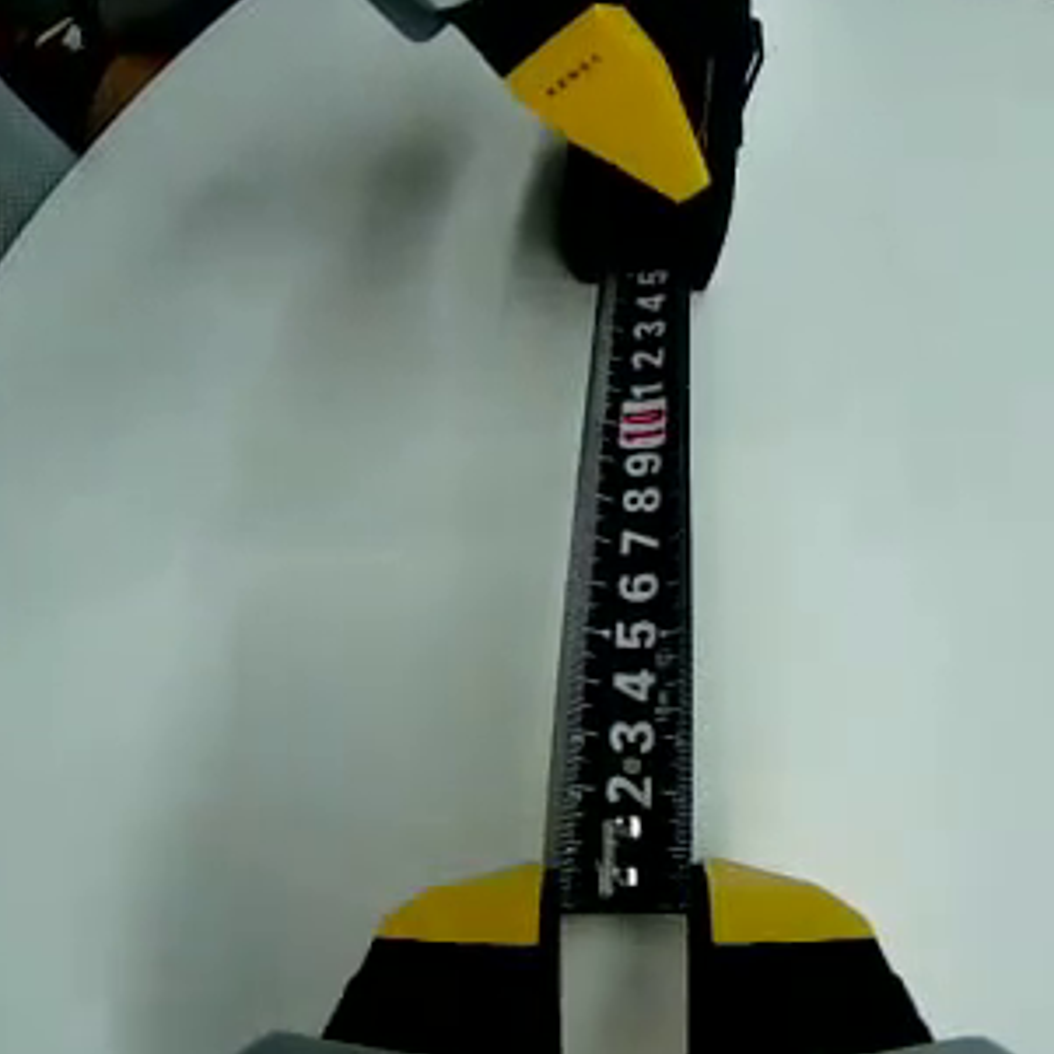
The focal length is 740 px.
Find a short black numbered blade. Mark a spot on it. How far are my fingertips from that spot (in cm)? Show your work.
Where the fingertips would meet: pixel (659, 857), depth ≈ 12.5 cm
Short black numbered blade: pixel (618, 852), depth ≈ 11.2 cm
Ahead = object depth − fingertip depth = 11.2 − 12.5 = -1.3 cm
Right of the fingertips ≈ -0.7 cm
Down from the fingertips ≈ -0.8 cm
Straight-line distance = √(ahead² + right² + down²) = √((-1.3)² + (-0.7)² + (-0.8)²) = 1.7 cm
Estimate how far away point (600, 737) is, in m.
0.121
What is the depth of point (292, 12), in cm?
32.5
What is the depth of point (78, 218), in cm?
23.2
